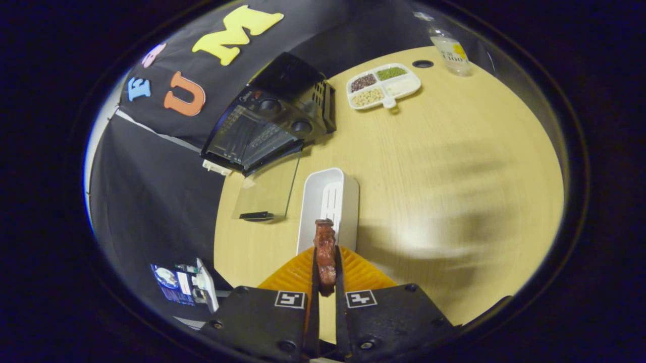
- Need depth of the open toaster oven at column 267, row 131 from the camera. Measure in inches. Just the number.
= 17.9
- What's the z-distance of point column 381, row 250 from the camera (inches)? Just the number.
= 7.0
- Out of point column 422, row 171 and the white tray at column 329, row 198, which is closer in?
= point column 422, row 171
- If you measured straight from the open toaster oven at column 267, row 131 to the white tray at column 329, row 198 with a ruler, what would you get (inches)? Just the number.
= 13.9
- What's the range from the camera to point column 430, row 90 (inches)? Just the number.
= 7.9
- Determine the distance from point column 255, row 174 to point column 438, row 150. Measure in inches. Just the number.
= 19.6
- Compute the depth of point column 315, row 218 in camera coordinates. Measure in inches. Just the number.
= 9.4
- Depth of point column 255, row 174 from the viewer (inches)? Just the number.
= 19.4
